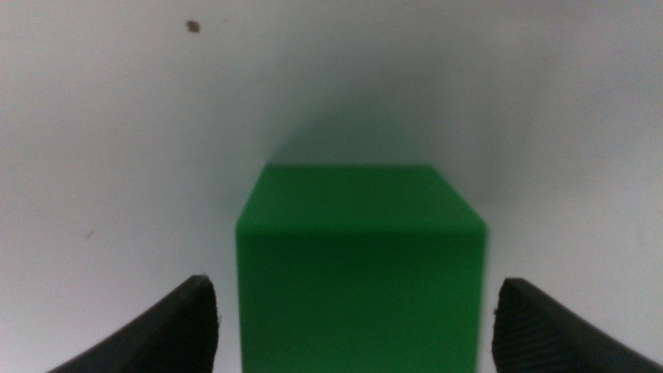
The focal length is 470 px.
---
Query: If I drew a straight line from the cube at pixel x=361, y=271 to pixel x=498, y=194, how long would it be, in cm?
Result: 7
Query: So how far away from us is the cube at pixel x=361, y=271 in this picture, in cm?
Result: 11
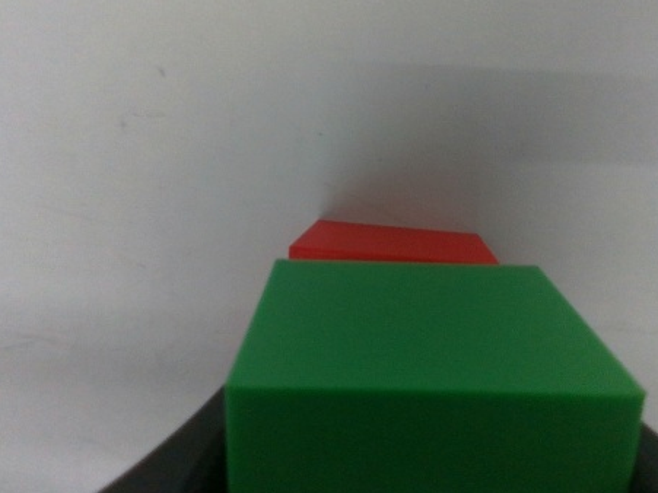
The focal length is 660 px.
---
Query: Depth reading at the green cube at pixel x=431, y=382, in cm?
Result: 10
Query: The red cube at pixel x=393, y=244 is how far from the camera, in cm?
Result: 18
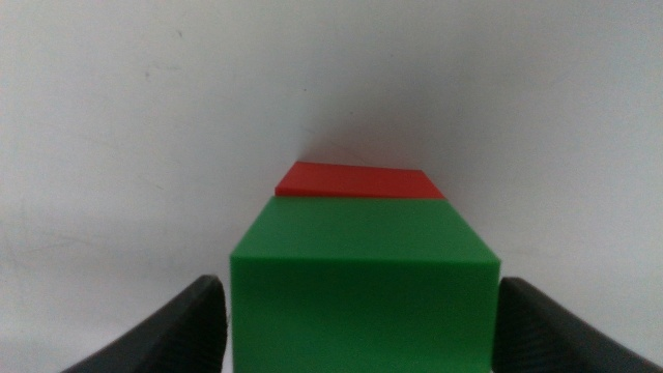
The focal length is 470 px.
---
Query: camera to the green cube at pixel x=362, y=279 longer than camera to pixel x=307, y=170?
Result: No.
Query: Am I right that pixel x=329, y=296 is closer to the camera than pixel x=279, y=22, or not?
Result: Yes.
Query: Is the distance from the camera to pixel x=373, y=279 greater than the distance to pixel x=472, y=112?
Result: No.
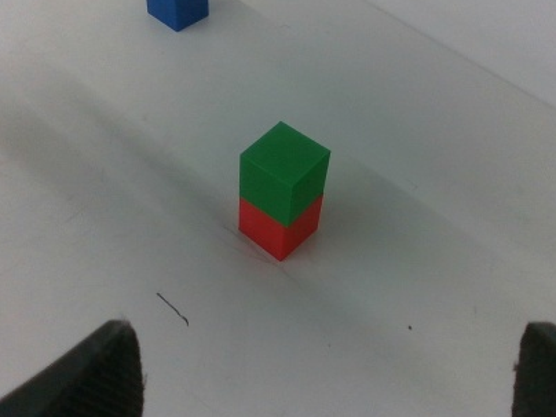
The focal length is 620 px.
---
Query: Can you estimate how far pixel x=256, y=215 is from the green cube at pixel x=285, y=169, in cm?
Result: 6
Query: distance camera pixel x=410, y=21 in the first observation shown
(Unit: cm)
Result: 14
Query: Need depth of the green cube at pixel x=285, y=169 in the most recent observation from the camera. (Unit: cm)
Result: 46
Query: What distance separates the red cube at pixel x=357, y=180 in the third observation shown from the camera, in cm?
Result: 16
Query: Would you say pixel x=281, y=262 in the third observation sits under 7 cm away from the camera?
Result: No.
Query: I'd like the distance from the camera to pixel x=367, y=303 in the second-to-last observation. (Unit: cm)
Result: 10
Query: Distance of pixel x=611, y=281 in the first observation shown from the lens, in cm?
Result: 16
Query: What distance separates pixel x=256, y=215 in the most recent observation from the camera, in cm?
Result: 51
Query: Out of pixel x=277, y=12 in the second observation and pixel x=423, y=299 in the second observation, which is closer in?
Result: pixel x=423, y=299 in the second observation
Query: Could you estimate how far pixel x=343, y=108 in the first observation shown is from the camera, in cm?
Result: 14
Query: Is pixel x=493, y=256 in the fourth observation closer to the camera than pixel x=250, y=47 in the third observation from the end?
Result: No.
